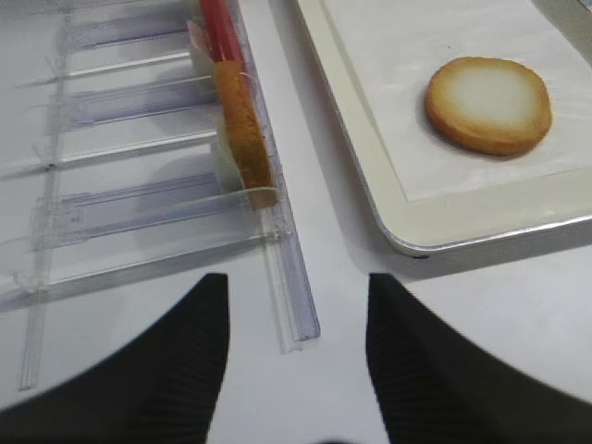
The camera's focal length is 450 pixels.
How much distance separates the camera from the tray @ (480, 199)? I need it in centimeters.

32.9

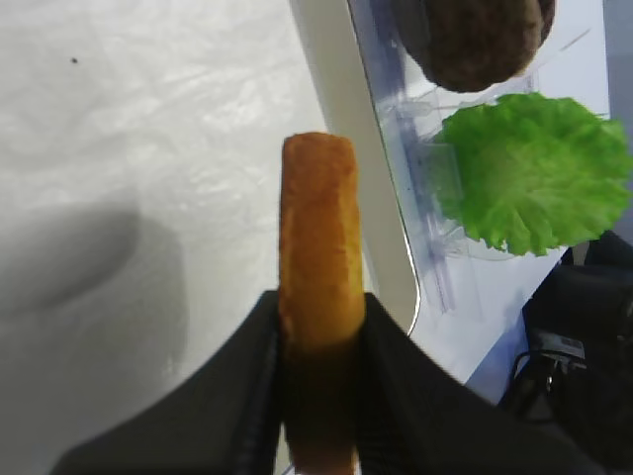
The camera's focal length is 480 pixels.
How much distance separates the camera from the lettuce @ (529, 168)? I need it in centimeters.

29.2

